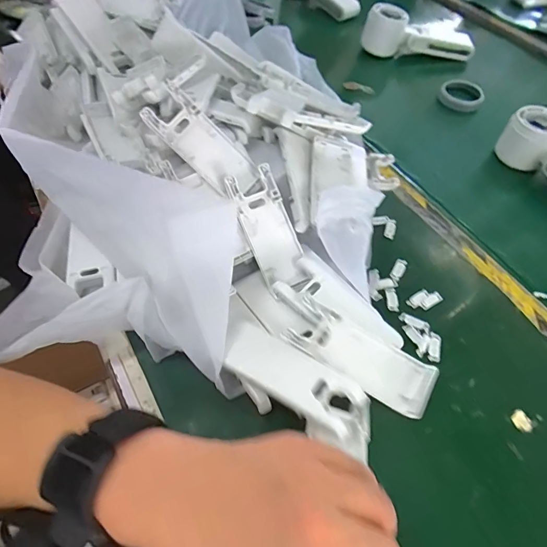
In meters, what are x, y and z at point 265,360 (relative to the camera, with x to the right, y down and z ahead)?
(-0.005, 0.059, 0.266)

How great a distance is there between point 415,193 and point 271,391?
28.5 centimetres

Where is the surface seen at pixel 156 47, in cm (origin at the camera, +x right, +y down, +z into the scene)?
(-12.5, -24.3, 42.0)

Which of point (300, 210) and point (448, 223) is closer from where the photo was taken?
point (300, 210)

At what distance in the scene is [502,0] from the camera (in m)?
0.780

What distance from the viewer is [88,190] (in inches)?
11.51

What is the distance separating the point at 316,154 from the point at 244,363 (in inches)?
8.03

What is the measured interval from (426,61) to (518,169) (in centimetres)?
26.8

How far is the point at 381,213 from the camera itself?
39.5cm

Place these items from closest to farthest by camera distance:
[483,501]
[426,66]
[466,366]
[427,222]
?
[483,501] < [466,366] < [427,222] < [426,66]

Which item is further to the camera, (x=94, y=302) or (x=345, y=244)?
(x=345, y=244)

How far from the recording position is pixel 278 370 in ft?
0.859

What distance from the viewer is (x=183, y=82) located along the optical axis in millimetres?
362

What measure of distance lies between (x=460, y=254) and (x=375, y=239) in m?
0.083

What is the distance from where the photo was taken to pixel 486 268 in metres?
0.371

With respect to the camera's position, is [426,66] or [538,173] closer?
[538,173]

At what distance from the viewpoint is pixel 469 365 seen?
12.15 inches

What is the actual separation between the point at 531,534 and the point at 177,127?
385mm

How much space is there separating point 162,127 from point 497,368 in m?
0.328

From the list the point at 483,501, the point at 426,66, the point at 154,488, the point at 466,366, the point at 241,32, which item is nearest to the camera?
the point at 154,488

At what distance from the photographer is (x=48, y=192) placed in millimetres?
323

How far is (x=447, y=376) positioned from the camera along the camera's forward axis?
300mm

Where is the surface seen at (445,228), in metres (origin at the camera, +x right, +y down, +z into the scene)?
(0.176, -0.046, 0.400)
